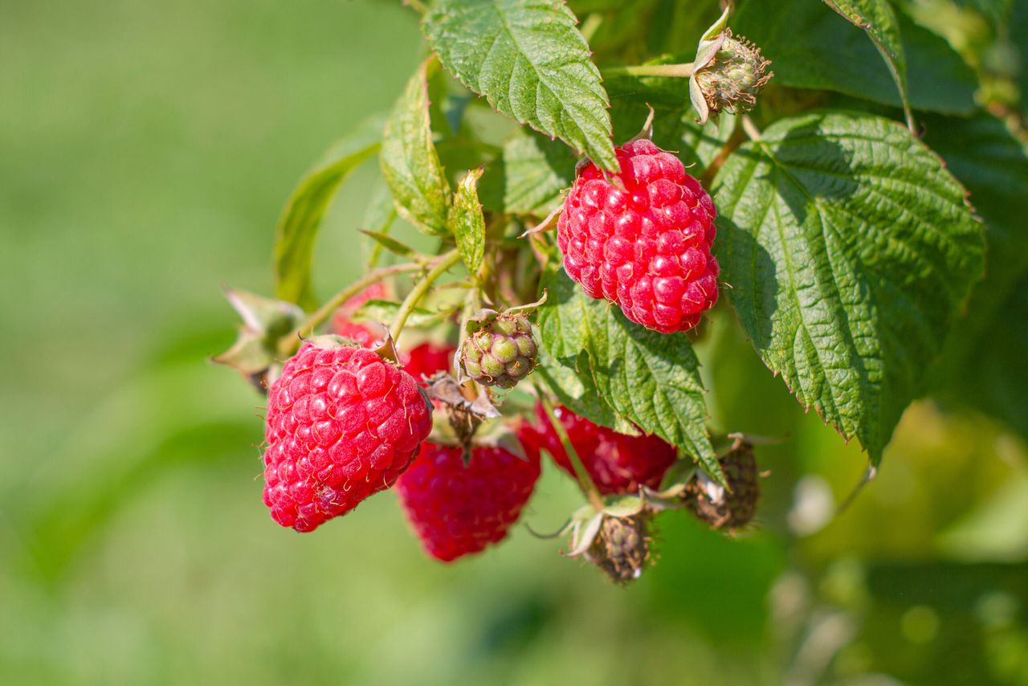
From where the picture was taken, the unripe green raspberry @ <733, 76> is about 6.6 inches away.
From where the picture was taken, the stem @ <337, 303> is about 7.9 inches away.
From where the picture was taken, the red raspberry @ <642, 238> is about 6.7 inches away.
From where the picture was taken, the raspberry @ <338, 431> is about 7.1 inches away.
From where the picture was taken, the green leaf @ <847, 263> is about 7.2 inches away.
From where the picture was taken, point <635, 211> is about 6.7 inches away.
